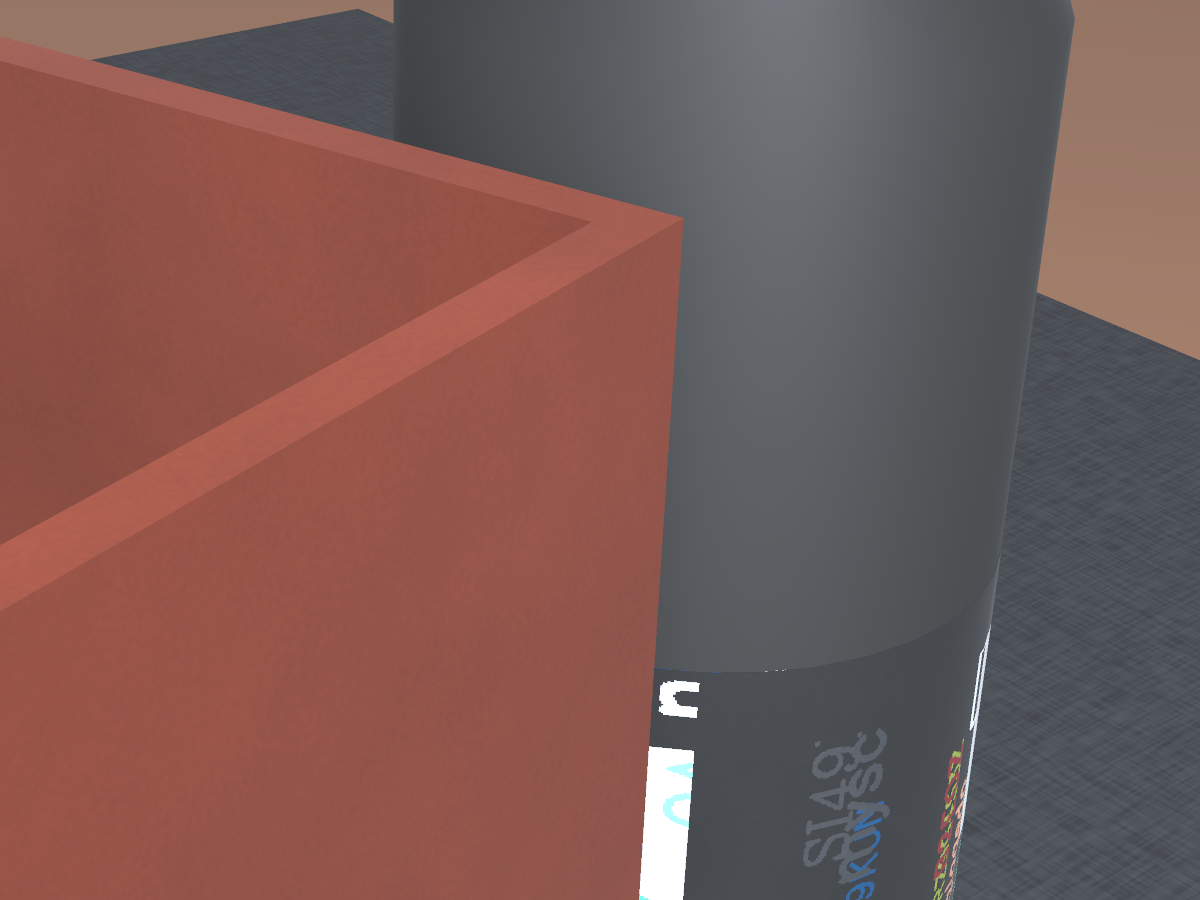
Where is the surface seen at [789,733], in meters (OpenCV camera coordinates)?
(0.025, 0.037, 0.311)

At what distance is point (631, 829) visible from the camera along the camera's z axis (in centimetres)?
30.3

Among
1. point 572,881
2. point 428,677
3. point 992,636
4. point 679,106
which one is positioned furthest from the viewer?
point 992,636

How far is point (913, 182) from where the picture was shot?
0.279 m

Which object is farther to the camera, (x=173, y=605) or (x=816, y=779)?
(x=816, y=779)

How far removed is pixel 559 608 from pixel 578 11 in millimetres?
69

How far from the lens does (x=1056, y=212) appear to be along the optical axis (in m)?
3.422

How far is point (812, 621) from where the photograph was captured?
30.3 centimetres

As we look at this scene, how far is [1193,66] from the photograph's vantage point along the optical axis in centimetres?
408.1

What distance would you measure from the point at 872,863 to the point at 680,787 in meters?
0.034

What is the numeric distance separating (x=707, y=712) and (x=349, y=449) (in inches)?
3.88

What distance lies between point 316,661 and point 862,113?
0.307 ft

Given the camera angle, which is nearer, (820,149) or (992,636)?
(820,149)

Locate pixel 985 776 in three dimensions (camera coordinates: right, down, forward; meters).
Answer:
(0.091, 0.077, 0.561)

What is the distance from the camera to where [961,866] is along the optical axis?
0.529 meters

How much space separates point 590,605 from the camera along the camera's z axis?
0.275 meters

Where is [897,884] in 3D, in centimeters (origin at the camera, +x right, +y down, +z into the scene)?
(4.2, 6.1, 33.4)

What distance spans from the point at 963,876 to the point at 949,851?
0.184m

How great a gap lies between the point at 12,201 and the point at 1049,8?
137 mm

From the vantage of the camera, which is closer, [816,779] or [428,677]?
[428,677]

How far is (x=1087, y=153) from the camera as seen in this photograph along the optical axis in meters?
3.656

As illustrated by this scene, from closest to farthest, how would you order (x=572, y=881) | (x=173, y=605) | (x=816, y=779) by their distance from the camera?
(x=173, y=605), (x=572, y=881), (x=816, y=779)

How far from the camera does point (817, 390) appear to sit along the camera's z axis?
288 mm
